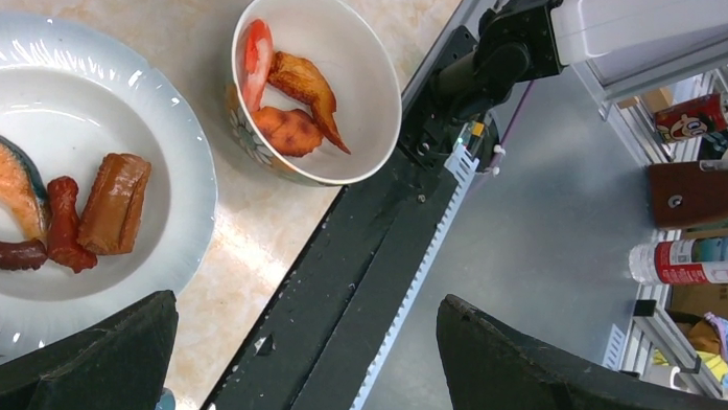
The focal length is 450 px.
[request] Should a rope on the white plate near column 16, row 74 be pulled rightwards to centre it in the frame?
a. yes
b. no
[reply] a
[request] Which direction, left or right, would you tug the white plate near column 16, row 74 to get it nearer the middle of the image?
a. left
b. right
[reply] b
